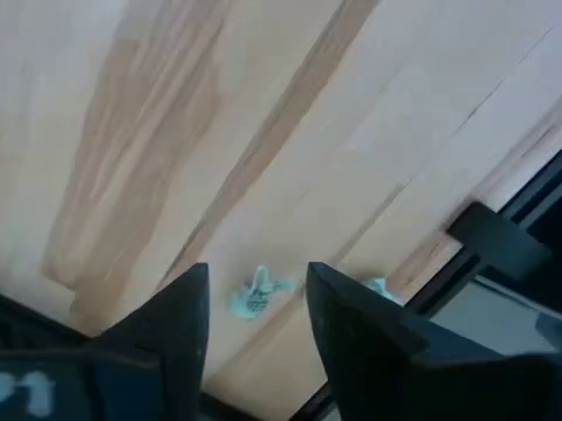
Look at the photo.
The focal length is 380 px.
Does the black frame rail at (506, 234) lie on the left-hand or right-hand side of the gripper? right
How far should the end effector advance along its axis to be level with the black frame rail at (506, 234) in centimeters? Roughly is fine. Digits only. 10
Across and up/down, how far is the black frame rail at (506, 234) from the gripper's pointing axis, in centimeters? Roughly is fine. right 15, then down 3
